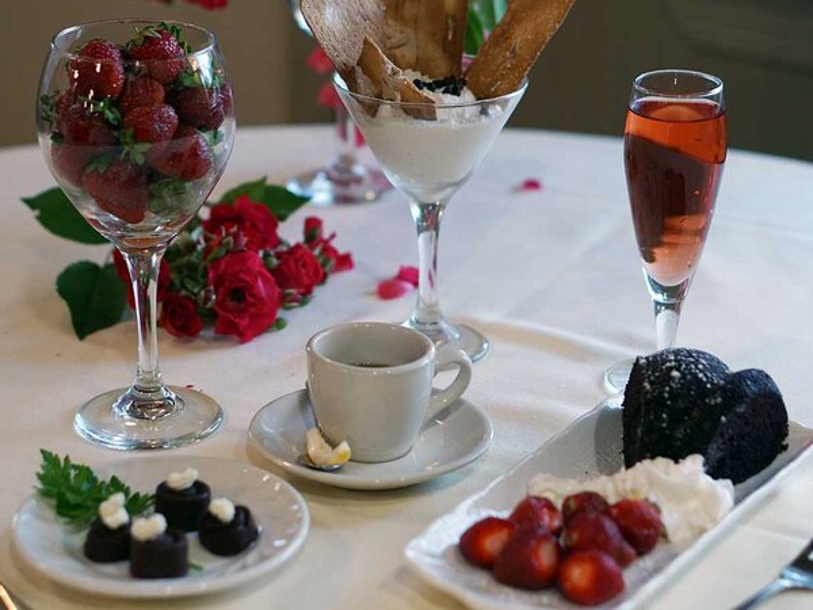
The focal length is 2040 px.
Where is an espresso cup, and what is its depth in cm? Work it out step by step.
Pixel: (380, 385)
Edges: (309, 392), (472, 377)
Apparent size = √((472 - 309)² + (392 - 377)²) = 164 px
True size ≈ 8.4 cm
Distance = focal length · true size / apparent size = 2040 · 8.4 / 164 = 104.5 cm
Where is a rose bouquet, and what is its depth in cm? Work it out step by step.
Pixel: (205, 267)
Edges: (58, 278), (351, 259)
Apparent size = √((351 - 58)² + (278 - 259)²) = 294 px
True size ≈ 18.2 cm
Distance = focal length · true size / apparent size = 2040 · 18.2 / 294 = 126.3 cm
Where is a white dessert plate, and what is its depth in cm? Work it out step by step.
Pixel: (214, 572)
Edges: (16, 551), (306, 515)
Apparent size = √((306 - 16)² + (551 - 515)²) = 292 px
True size ≈ 13.8 cm
Distance = focal length · true size / apparent size = 2040 · 13.8 / 292 = 96.4 cm
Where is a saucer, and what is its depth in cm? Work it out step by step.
Pixel: (405, 471)
Edges: (251, 441), (484, 449)
Apparent size = √((484 - 251)² + (449 - 441)²) = 233 px
True size ≈ 12.2 cm
Distance = focal length · true size / apparent size = 2040 · 12.2 / 233 = 106.8 cm
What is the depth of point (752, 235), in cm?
143.0
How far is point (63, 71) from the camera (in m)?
1.061
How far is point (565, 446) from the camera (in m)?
1.058
